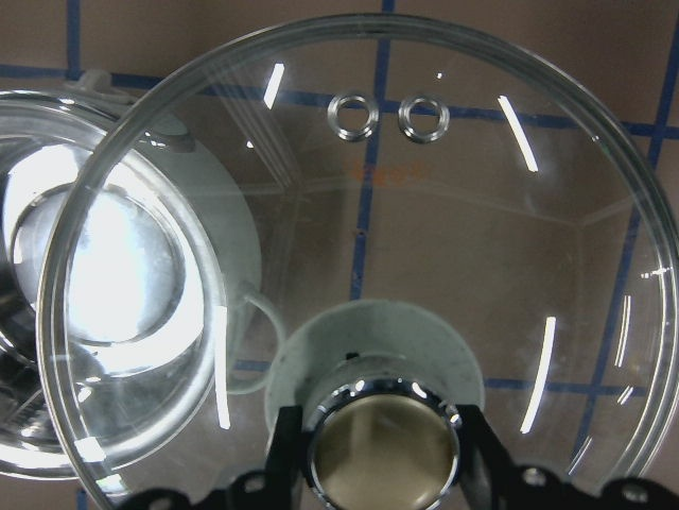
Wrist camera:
Operator: I need to know: is the surface at 453,148 over 7.5 in from the camera?
Robot: Yes
Operator: Distance of the surface at 561,256 from the lens? Use a full sentence.
Robot: The depth of the surface at 561,256 is 16.0 in.
Operator: Estimate, in the real 3D scene, the distance from the surface at 154,20 to the surface at 639,121. Use a full sentence.
Robot: The surface at 154,20 and the surface at 639,121 are 15.6 in apart.
Operator: Based on this photo, what's the distance between the surface at 561,256 and the surface at 90,319? Use a full sentence.
Robot: The distance of the surface at 561,256 from the surface at 90,319 is about 14.5 in.
Operator: Is the surface at 90,319 at a shallower depth than the surface at 225,55?
Robot: No
Operator: Is the gap between the camera and the surface at 94,268 smaller than 30 in?
Robot: Yes
Operator: Looking at this photo, what's the depth of the surface at 639,121? Use a full sentence.
Robot: The z-distance from the camera to the surface at 639,121 is 16.0 in.
Operator: Depth reading at the surface at 154,20? Use a full sentence.
Robot: The distance from the camera to the surface at 154,20 is 14.9 in.
